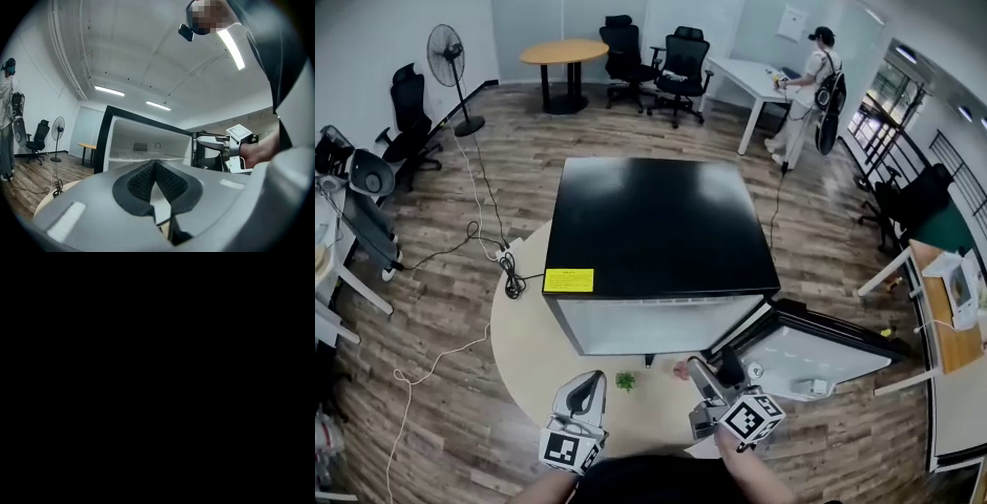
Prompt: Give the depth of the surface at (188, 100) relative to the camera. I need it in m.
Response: 4.10

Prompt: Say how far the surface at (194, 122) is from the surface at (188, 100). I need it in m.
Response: 1.41

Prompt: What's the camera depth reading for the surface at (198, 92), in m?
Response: 3.34

